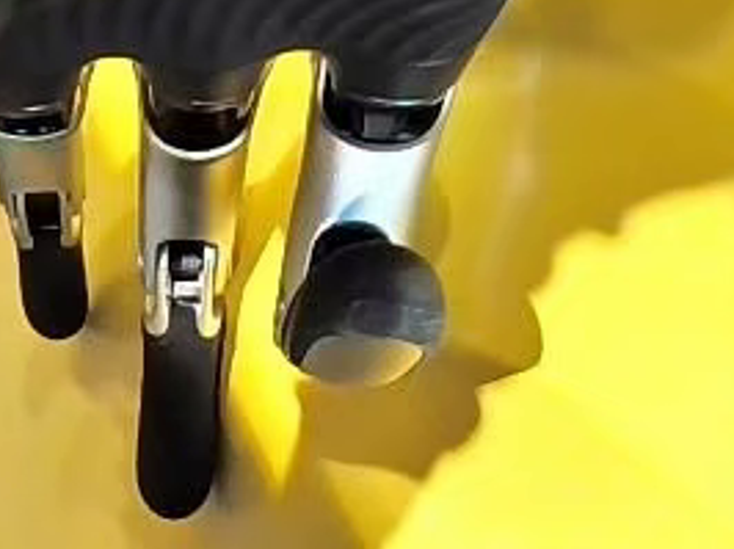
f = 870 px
Which one's nearer, point (194, 97) or point (652, 197)?
point (194, 97)
Quick one: depth of point (547, 409)?
5.4 in
How far is point (351, 351) from where the picture was taken?
4.4 in
